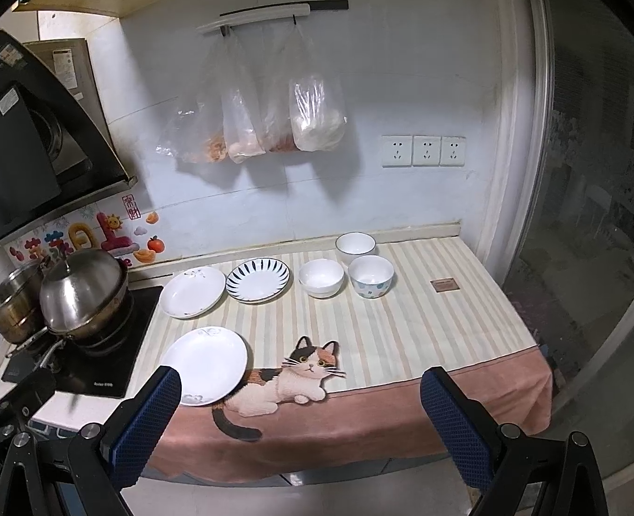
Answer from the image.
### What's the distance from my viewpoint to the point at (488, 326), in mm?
598 mm

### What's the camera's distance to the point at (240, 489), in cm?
91.1 cm

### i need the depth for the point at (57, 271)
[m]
0.518 m

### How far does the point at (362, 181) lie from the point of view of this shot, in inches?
30.8 in

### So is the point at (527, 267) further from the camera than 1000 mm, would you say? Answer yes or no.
No

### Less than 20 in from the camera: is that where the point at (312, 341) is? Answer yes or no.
No

